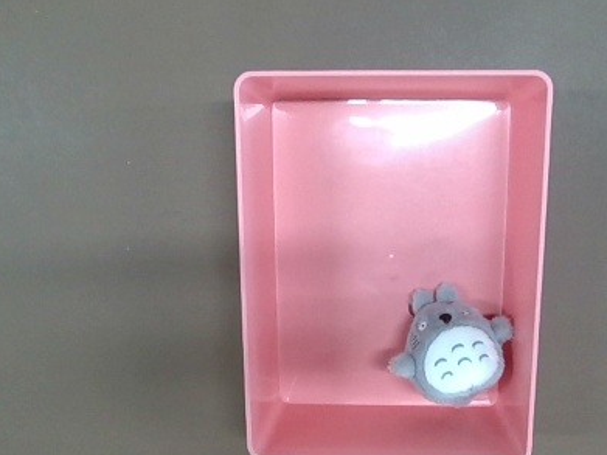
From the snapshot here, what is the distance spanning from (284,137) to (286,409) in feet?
0.866

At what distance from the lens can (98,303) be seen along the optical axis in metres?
0.611

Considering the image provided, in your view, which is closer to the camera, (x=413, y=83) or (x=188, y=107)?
(x=413, y=83)

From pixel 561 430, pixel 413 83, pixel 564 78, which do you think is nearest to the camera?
pixel 413 83

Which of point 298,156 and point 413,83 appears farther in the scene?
point 298,156

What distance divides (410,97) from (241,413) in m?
0.350

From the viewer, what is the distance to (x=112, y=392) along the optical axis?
62.0 centimetres

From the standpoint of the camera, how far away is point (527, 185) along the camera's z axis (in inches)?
19.26

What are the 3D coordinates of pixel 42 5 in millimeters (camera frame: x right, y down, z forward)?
(-235, -200, 583)

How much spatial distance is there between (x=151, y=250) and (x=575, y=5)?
1.472ft

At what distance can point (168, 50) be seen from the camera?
0.572 metres

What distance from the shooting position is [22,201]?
608 millimetres

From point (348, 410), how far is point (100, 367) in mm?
255

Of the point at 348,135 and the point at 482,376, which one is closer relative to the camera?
the point at 482,376

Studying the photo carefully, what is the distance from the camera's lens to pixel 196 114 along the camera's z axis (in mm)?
576

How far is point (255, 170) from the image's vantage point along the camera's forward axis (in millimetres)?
518

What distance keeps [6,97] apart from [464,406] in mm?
528

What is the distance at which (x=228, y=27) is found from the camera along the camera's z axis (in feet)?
1.846

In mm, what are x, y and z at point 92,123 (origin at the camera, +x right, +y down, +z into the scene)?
(-196, -96, 590)

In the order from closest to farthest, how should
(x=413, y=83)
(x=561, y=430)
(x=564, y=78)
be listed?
(x=413, y=83) → (x=564, y=78) → (x=561, y=430)

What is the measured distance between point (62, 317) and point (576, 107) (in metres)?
0.532

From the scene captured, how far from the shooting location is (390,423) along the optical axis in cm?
55.0

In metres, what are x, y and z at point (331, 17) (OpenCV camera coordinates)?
(0.026, -0.186, 0.549)
